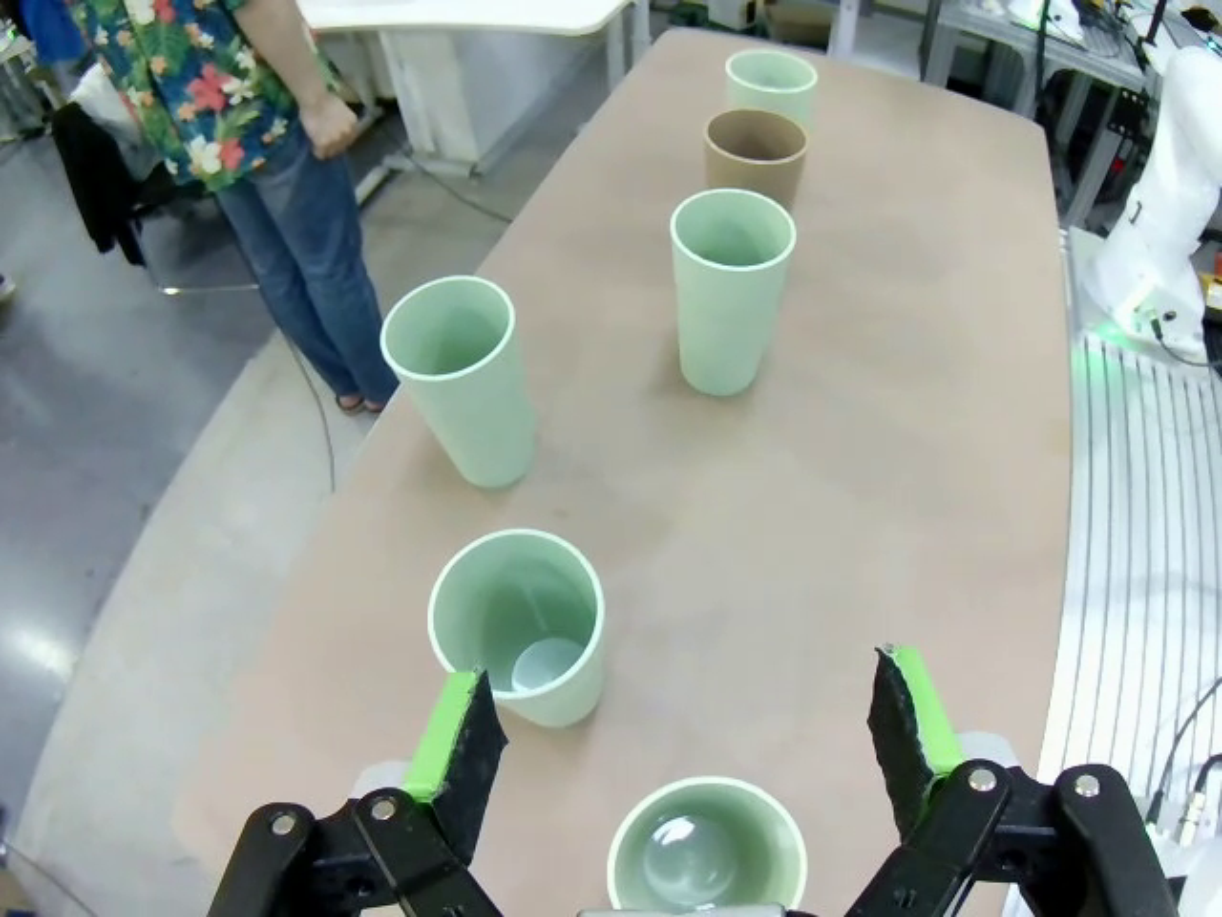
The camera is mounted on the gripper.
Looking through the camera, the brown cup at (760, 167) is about 50.4 centimeters away.
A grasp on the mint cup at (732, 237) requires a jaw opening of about 7.6 centimeters.
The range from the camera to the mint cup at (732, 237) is 51.7 centimeters.
